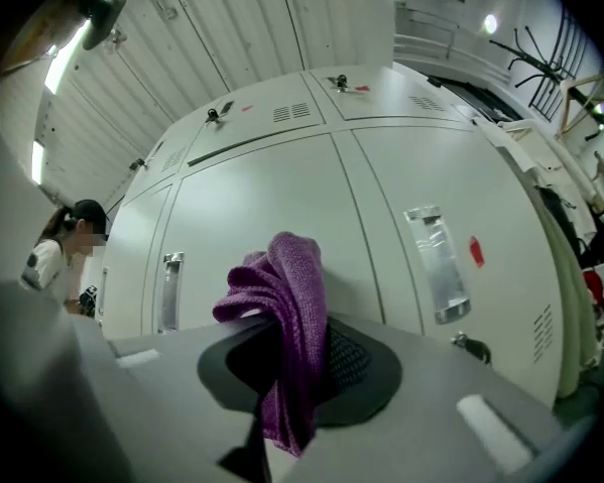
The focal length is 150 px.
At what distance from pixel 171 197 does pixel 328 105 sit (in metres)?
0.331

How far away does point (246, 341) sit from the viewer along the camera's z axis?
6.5 centimetres

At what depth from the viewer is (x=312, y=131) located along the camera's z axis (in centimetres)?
19.9

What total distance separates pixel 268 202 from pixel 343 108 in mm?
230

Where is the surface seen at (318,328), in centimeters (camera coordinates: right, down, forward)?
(0.9, 5.0, 8.1)

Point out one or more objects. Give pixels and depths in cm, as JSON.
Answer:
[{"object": "cloth", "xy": [289, 315], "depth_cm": 8.4}, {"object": "locker door", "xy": [268, 193], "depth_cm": 17.0}]

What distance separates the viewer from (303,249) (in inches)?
3.82

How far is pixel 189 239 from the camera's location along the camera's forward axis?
0.172m

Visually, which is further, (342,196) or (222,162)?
(222,162)

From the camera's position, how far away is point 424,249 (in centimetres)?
11.7

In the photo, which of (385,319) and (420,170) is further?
(420,170)

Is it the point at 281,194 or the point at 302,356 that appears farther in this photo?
the point at 281,194

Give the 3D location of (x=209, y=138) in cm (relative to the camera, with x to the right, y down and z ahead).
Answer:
(-19.8, -21.6, 25.5)

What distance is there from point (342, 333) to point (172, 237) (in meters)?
0.238

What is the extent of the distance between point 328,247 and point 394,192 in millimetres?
95

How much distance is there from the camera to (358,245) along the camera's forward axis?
131mm

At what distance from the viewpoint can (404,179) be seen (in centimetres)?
14.4

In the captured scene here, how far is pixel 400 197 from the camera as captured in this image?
5.44 inches
